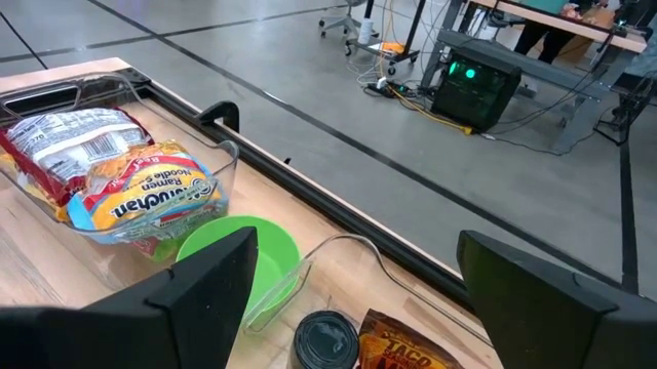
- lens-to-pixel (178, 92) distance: 2.42m
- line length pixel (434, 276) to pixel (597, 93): 2.86m
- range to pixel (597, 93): 2.43m
